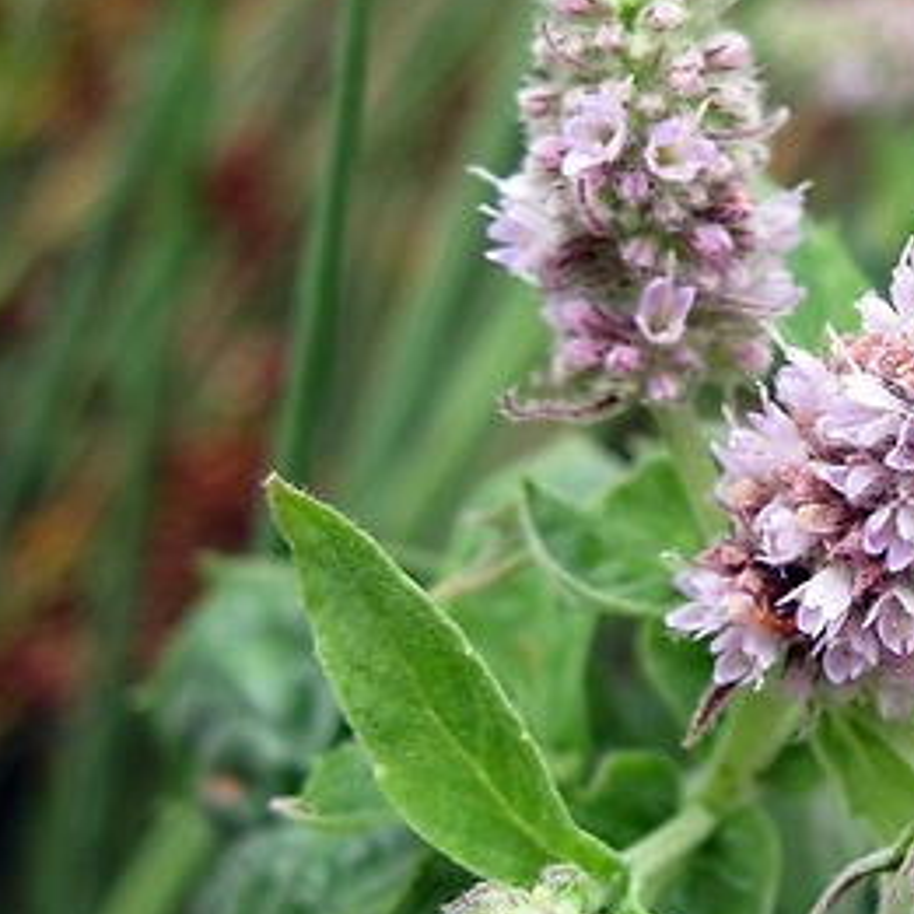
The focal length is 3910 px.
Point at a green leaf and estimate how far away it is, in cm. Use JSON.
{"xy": [428, 709], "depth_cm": 14.2}
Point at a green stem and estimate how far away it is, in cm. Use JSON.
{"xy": [716, 786], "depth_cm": 15.5}
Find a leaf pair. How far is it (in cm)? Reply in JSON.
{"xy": [534, 831], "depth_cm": 14.3}
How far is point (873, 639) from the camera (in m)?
0.141
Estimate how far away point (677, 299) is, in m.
0.147
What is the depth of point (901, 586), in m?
0.140
